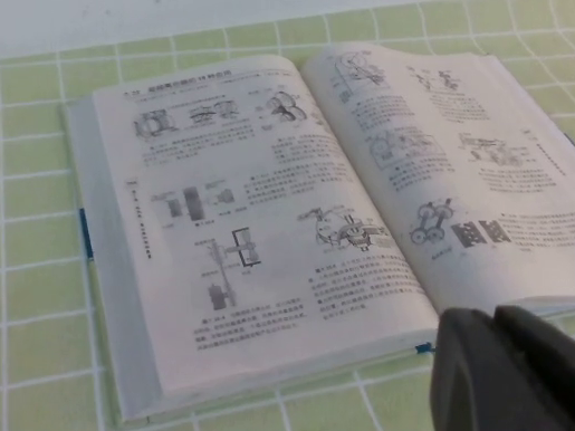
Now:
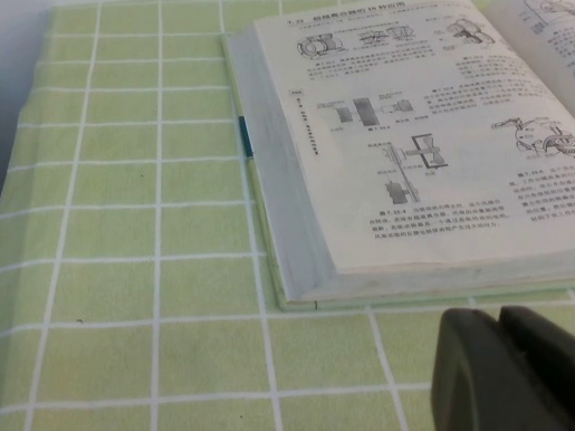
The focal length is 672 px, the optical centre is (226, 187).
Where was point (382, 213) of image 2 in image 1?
[204, 321]
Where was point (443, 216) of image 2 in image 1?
[254, 319]
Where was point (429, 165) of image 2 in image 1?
[245, 263]
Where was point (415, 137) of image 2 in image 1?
[235, 232]
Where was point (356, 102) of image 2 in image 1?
[185, 192]
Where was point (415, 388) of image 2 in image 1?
out of view
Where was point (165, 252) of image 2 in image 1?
[12, 380]
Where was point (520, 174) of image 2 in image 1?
[318, 270]
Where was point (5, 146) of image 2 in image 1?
out of view
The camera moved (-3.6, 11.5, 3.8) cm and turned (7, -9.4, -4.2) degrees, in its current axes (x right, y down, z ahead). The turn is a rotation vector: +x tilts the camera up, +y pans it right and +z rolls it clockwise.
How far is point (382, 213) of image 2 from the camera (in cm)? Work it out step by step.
Match in image 1: (204, 321)
Lens distortion: small
Corrected for the turn = (204, 321) rotated by (-7, 9.4, 4.2) degrees = (303, 412)
Disparity in y = 412 - 213 = 199 px
Pixels from centre = 412 - 187 = 225 px
Depth = (focal length * move down - pixels from centre * move ahead) / disparity = (672 * 11.5 - 225 * 3.8) / 199 = (7728 - 855) / 199 = 6873 / 199 = 34.5 cm
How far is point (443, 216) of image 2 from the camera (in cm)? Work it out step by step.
Match in image 1: (254, 319)
Lens distortion: small
Corrected for the turn = (254, 319) rotated by (-7, 9.4, 4.2) degrees = (356, 416)
Disparity in y = 416 - 216 = 200 px
Pixels from centre = 416 - 187 = 229 px
Depth = (focal length * move down - pixels from centre * move ahead) / disparity = (672 * 11.5 - 229 * 3.8) / 200 = (7728 - 870.2) / 200 = 6857.8 / 200 = 34.3 cm
